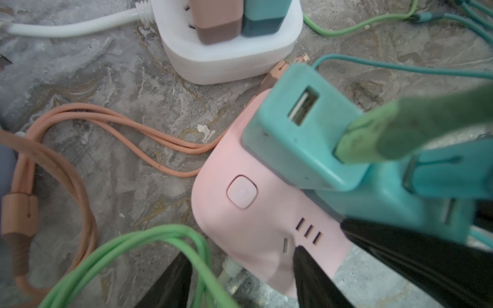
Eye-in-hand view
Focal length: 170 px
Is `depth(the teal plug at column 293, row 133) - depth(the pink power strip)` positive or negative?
negative
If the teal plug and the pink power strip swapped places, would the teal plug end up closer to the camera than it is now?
no
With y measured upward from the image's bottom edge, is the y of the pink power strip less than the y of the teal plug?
yes
